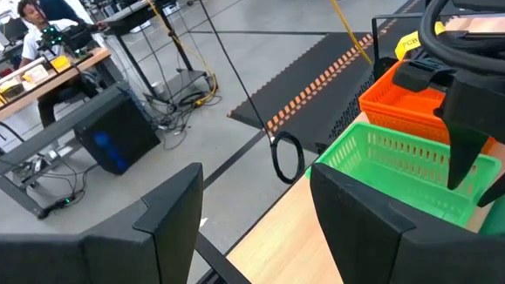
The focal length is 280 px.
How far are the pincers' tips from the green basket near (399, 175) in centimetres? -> around 31.8 centimeters
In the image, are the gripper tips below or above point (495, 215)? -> above
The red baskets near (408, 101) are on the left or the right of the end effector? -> right
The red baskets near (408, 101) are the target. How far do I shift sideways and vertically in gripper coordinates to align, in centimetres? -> right 25.4 centimeters / down 4.8 centimeters
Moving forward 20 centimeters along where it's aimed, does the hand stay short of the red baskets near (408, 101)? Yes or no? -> yes
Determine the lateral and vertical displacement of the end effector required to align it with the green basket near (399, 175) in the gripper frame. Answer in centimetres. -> right 20.1 centimeters / down 11.9 centimeters
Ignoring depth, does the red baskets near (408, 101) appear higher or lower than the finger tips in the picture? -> higher
